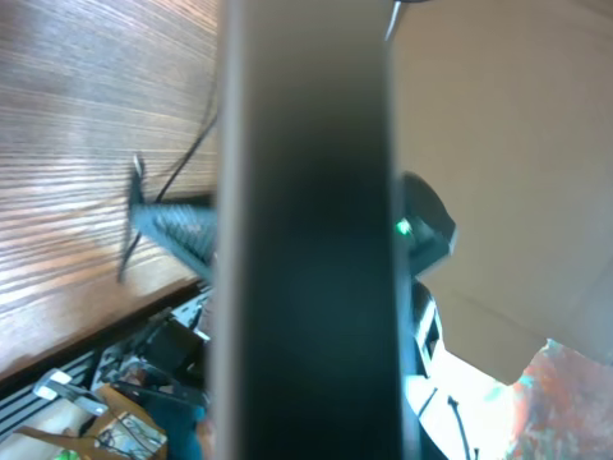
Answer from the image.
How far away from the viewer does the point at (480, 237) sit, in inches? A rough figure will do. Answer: 36 inches.
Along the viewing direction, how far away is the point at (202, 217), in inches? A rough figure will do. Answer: 12 inches.
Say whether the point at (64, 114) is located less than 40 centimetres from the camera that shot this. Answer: Yes.
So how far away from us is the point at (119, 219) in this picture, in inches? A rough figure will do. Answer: 16 inches.
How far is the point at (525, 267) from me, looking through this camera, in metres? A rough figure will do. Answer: 0.89 metres.
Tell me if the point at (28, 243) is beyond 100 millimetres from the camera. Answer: Yes.
